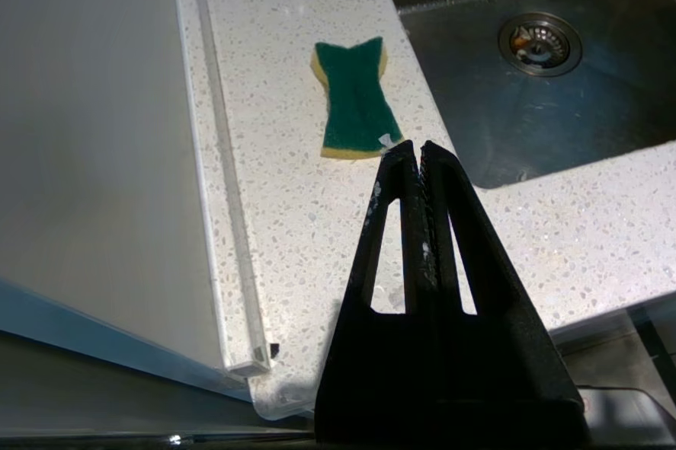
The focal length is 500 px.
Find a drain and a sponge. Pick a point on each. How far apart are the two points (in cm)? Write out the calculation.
Drain: pixel (539, 39), depth ≈ 69.0 cm
Sponge: pixel (363, 132), depth ≈ 34.4 cm
Difference in the image plane ≈ 29.0 cm
Depth difference = 69.0 - 34.4 = 34.6 cm
Distance = √(difference in the image plane² + depth difference²) = √(29.0² + 34.6²) = 45.1 cm
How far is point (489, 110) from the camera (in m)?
0.633
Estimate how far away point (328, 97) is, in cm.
36.1
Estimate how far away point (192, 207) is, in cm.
26.4
